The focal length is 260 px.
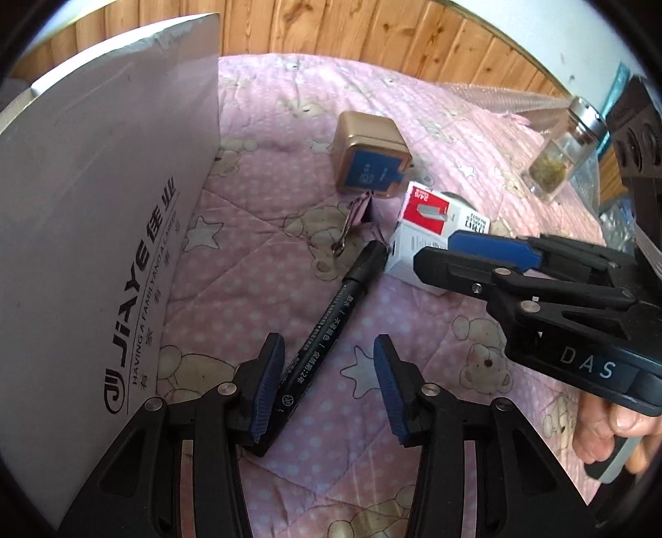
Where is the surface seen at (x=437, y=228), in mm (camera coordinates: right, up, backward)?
(75, 31, -161)

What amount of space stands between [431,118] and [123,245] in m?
0.395

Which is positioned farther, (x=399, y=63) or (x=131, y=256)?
(x=399, y=63)

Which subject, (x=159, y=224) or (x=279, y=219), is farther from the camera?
(x=279, y=219)

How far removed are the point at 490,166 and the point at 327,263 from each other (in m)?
0.286

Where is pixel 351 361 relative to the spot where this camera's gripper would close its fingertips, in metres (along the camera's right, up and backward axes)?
(0.012, -0.010, 0.005)

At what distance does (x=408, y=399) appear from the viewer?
0.073m

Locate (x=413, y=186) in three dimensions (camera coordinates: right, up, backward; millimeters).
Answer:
(61, 63, -168)

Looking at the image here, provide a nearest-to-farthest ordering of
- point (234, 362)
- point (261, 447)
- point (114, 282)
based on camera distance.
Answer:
point (114, 282)
point (261, 447)
point (234, 362)

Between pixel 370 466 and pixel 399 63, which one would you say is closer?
pixel 370 466

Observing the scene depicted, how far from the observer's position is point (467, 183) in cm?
23.1

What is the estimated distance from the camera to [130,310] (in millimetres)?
76

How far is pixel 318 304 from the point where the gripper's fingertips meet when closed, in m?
0.020

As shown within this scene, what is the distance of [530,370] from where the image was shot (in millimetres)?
140

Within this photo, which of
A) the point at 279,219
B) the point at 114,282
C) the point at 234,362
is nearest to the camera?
the point at 114,282

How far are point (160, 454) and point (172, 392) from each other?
62mm

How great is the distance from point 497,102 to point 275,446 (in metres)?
0.771

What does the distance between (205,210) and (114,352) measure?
0.114 metres

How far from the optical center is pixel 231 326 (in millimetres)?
123

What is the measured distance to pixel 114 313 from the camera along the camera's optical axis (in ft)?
0.212

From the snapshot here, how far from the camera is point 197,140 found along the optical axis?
127mm

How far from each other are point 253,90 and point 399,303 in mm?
306

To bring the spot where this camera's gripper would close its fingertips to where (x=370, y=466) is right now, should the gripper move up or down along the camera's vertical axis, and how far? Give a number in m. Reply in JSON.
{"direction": "down", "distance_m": 0.061}

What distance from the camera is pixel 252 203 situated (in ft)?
0.535

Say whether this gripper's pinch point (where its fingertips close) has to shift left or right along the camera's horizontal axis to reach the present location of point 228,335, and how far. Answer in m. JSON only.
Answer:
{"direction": "left", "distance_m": 0.050}

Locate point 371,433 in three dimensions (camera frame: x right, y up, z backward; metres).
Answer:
(0.022, -0.080, -0.109)

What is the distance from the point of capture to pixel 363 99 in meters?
0.286
